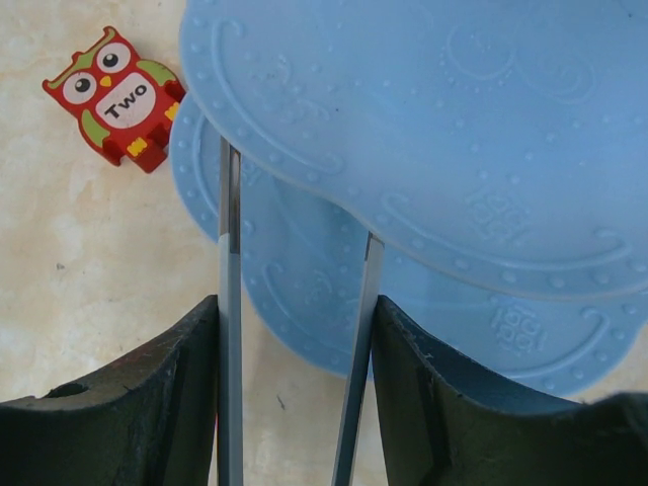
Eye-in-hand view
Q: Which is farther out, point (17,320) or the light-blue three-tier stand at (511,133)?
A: point (17,320)
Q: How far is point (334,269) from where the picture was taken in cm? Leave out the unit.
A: 20.4
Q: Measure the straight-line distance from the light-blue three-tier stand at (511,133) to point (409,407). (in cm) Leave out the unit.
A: 7.0
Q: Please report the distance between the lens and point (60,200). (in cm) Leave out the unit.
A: 22.2
